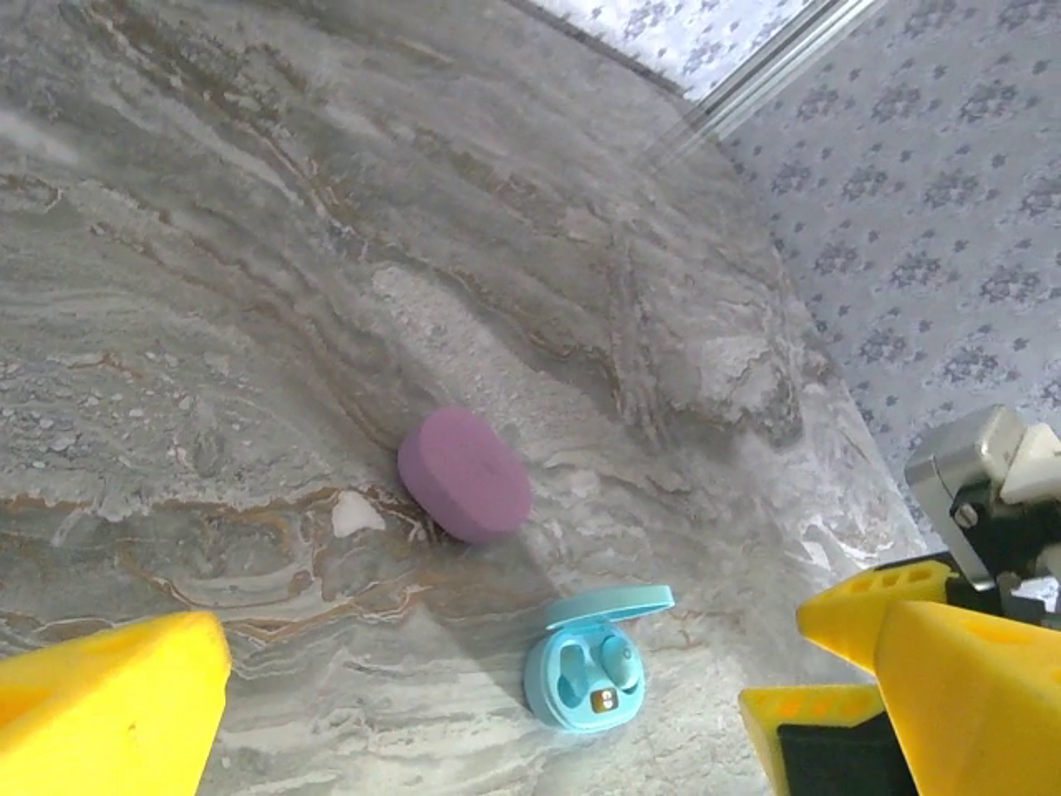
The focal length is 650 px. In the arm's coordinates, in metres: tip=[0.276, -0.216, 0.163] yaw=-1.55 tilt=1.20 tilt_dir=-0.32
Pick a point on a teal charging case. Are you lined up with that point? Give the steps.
Teal charging case: at (584, 672)
Going straight down, the gripper lands at: (209, 752)
Error right in the picture ≈ 0.132 m
Error up in the picture ≈ 0.039 m
Picture right, in the arm's axes = (cos(yaw), sin(yaw)) = (cos(-1.55), sin(-1.55)) = (0.021, -1.000)
Picture up, in the arm's axes = (-sin(yaw), cos(yaw)) = (1.000, 0.021)
Move = error right × picture right + error up × picture up = 0.132 × (0.021, -1.000) + 0.039 × (1.000, 0.021) = (0.042, -0.131) m
New position = tip + move = (0.276, -0.216) + (0.042, -0.131) = (0.318, -0.347) m
Length of the move = √(0.042² + (-0.131)²) = 0.138 m
Lined up (within 0.02 m)? 0.138 ≥ 0.02, so no
